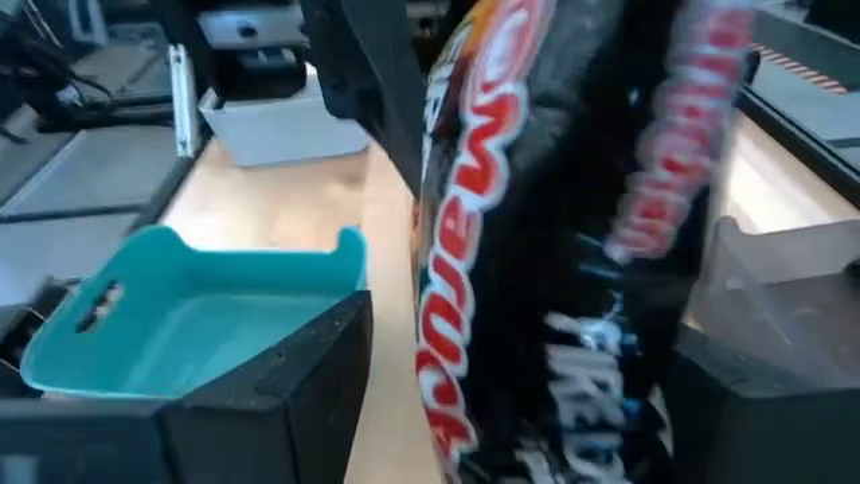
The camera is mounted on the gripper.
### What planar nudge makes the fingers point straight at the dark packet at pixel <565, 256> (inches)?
right 0.4, up 1.2

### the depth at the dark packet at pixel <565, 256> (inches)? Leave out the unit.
2.6

